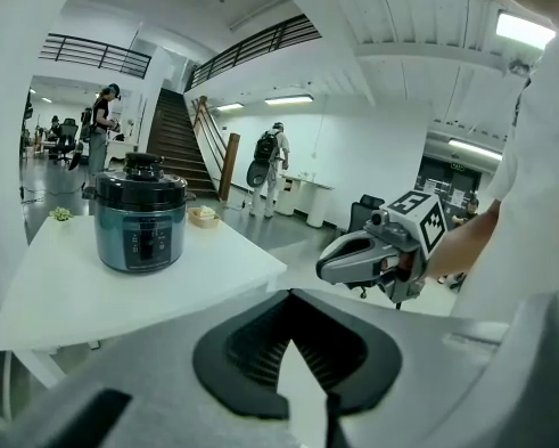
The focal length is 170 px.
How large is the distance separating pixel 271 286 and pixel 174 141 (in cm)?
397.6

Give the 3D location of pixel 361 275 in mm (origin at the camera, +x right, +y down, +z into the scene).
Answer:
(106, 68, 209)

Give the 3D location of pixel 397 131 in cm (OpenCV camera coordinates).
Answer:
(197.6, -150.3, 226.8)

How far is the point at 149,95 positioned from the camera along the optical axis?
173.7 cm

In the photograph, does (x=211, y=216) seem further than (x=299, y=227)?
No

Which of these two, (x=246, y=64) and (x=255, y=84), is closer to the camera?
(x=246, y=64)

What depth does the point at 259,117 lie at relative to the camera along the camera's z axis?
396.7 centimetres

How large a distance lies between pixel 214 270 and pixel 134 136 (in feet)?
9.905

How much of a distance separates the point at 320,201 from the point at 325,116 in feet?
5.729

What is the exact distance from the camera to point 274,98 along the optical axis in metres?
2.971

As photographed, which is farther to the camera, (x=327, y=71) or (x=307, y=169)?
(x=307, y=169)

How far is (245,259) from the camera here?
61.9cm

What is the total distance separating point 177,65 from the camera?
4010mm

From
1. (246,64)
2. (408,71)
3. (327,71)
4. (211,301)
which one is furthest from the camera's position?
(246,64)

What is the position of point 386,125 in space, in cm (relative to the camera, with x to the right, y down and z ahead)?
(183.0, -164.2, 236.0)

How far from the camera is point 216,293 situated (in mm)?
421

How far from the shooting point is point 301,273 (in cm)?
195.2

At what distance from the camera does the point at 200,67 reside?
396.7 cm

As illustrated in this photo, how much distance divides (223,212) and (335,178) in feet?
6.842

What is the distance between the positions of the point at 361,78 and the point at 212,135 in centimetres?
315.1

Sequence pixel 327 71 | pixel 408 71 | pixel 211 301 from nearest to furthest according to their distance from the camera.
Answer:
pixel 211 301 → pixel 408 71 → pixel 327 71

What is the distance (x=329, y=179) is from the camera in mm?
3122

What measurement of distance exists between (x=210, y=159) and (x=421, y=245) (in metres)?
4.158
